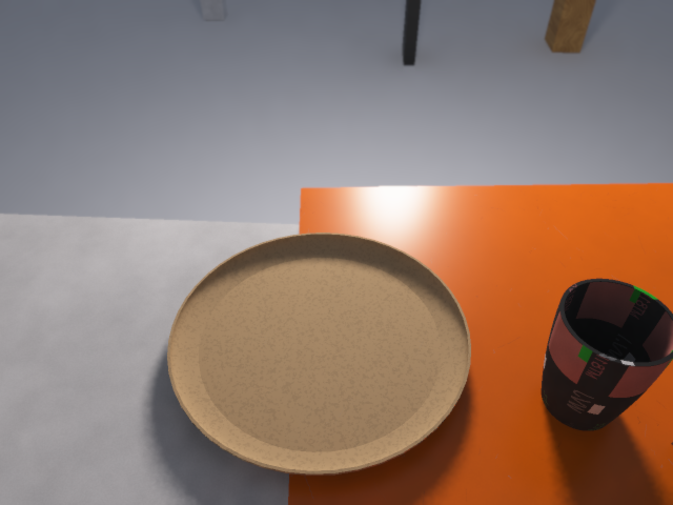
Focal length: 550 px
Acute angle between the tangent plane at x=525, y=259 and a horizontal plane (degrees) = 0
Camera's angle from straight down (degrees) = 47
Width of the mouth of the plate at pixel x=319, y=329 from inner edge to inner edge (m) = 0.164
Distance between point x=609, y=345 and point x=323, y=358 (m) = 0.149
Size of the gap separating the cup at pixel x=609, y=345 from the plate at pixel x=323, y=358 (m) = 0.036
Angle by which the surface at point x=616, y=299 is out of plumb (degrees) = 2
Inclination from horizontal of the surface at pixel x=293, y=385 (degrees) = 0
